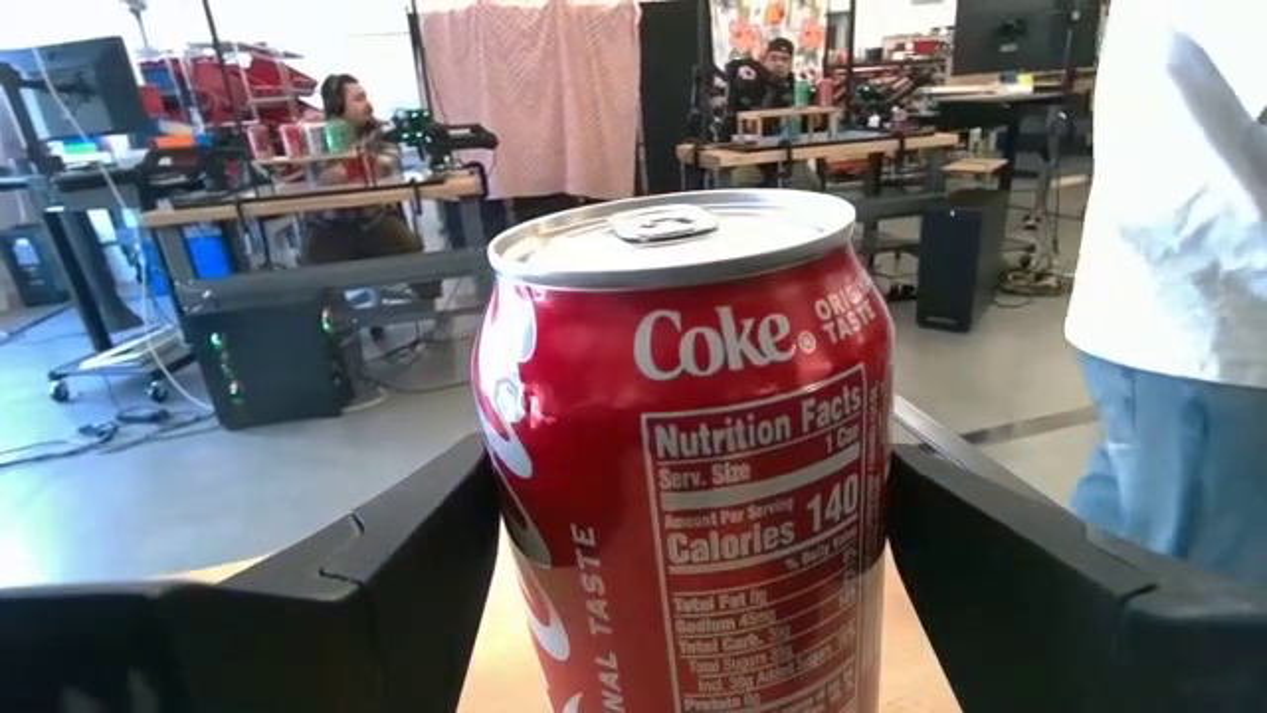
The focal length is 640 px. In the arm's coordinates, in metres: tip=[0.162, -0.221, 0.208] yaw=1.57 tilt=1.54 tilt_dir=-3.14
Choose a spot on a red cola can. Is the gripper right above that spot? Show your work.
Red cola can: pixel (683, 377)
Spot straight below the gripper: (708, 464)
Gap right in the image ≈ -0.004 m
Gap up in the image ≈ -0.026 m, after correcting for the viewing angle (in raw pixels, the point is above the landing spot)
Image right, in the arm's axes = (cos(yaw), sin(yaw)) = (cos(1.57), sin(1.57)) = (0.001, 1.000)
Image up, in the arm's axes = (-sin(yaw), cos(yaw)) = (-1.000, 0.001)
Move = gap right × image right + gap up × image up = -0.004 × (0.001, 1.000) + (-0.026) × (-1.000, 0.001) = (0.026, -0.004) m
Target = tip + move = (0.162, -0.221) + (0.026, -0.004) = (0.188, -0.225) m
Length of the move = √(0.026² + (-0.004)²) = 0.026 m
Lined up (within 0.02 m)? 0.026 ≥ 0.02, so no
